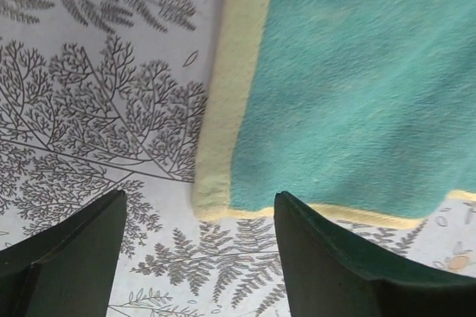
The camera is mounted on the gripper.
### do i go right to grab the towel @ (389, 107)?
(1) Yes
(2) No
1

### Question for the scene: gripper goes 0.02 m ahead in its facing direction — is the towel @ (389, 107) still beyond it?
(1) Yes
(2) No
1

